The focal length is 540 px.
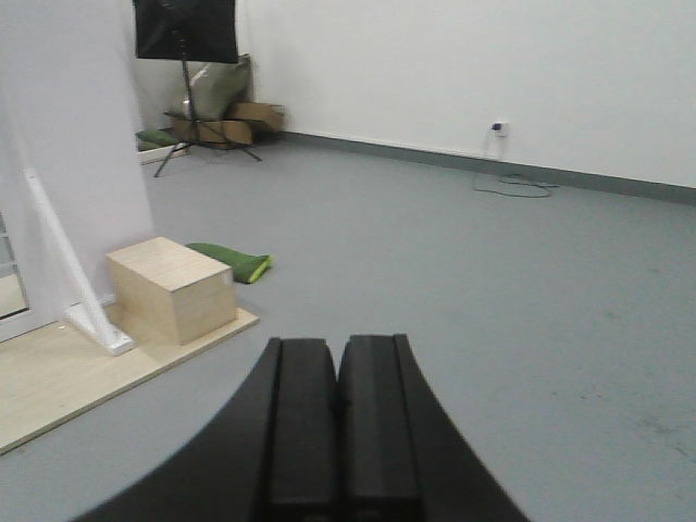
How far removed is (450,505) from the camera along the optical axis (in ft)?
0.265

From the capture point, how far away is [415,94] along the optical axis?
383.2cm

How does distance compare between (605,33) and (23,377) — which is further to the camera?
(605,33)

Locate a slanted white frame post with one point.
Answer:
(66,273)

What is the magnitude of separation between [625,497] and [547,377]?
1.415 feet

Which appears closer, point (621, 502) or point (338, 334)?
point (621, 502)

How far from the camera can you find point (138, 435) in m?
1.427

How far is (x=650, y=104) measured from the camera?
9.541 ft

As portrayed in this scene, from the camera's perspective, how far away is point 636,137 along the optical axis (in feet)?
9.866

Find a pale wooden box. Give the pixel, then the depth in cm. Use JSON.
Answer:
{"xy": [173, 289], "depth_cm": 172.6}

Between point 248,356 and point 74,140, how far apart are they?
0.975 m

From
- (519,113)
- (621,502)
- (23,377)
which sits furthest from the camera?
(519,113)

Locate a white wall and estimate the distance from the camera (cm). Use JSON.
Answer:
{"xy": [491, 75], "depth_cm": 342.0}

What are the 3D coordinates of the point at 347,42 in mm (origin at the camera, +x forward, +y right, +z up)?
(4092, 96, 1491)

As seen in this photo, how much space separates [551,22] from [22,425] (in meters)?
3.157

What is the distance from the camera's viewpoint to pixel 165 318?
70.77 inches

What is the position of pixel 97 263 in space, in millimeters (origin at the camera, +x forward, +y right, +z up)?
(2038, -896, -94)

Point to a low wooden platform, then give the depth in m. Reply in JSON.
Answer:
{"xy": [44, 380], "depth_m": 1.648}

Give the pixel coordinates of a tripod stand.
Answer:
(190,100)

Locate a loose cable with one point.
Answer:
(511, 185)

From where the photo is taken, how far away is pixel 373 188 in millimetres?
3435

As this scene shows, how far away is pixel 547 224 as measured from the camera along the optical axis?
273.0cm

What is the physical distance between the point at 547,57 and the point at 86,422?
299.2 cm
